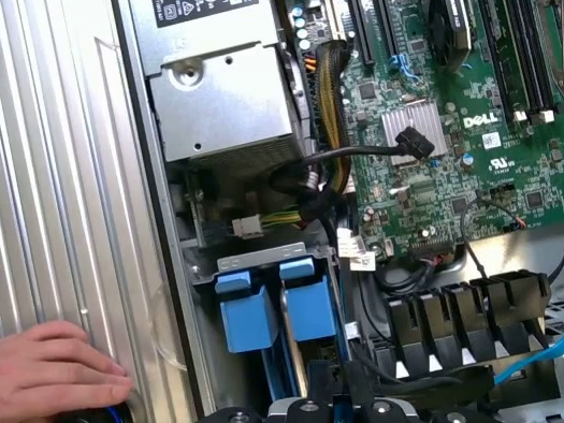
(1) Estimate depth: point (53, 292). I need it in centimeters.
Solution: Along the camera's viewing axis, point (53, 292) is 39.7 cm out.
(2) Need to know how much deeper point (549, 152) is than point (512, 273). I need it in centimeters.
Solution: Taking point (512, 273) as the reference, point (549, 152) is farther away by 4.5 cm.
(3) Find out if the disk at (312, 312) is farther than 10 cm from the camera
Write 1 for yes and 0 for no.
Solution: 1
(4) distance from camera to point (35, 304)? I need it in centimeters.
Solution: Looking through the camera, point (35, 304) is about 40.0 cm away.
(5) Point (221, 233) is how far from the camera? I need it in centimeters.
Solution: Looking through the camera, point (221, 233) is about 22.9 cm away.
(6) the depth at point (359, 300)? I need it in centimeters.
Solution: Looking through the camera, point (359, 300) is about 34.9 cm away.
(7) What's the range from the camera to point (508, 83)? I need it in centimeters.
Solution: Seen from the camera, point (508, 83) lies at a depth of 31.6 cm.
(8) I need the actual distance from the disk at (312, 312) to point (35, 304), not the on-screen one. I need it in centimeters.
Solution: In the real scene, the disk at (312, 312) and point (35, 304) are separated by 31.2 cm, point to point.
